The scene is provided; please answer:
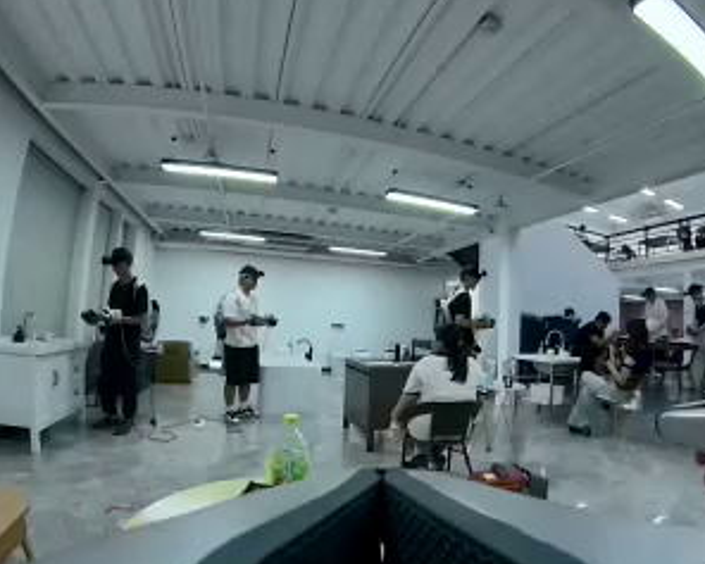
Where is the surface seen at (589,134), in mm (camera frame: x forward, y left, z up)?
(2769, -2122, 1364)

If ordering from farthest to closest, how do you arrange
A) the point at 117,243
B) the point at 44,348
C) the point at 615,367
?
the point at 117,243
the point at 615,367
the point at 44,348

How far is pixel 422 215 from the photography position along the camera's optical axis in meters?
4.909

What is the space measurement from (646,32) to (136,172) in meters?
4.995

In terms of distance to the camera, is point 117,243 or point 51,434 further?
point 117,243

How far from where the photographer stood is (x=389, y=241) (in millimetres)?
5310

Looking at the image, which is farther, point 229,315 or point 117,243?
point 117,243

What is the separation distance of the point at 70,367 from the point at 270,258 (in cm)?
313.2

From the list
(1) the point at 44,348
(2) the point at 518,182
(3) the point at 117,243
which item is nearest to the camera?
(1) the point at 44,348

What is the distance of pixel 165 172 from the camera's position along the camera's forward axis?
415.2 cm

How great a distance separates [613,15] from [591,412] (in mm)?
3536

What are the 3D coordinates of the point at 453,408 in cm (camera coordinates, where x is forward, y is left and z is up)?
(210.8, -62.4, -78.6)

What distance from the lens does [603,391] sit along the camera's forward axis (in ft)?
9.847

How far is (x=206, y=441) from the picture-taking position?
9.541 feet

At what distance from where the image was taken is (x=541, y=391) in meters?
3.830

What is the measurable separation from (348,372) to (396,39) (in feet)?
9.621

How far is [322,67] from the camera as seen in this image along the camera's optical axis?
235.3 centimetres

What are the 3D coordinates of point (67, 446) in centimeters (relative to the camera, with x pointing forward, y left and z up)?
(231.2, 227.8, -127.6)

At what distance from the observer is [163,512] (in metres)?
0.608

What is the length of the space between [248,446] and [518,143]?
12.148 ft

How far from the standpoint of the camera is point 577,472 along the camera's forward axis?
2.299 metres

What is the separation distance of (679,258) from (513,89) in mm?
3735

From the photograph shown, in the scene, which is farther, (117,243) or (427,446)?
(117,243)
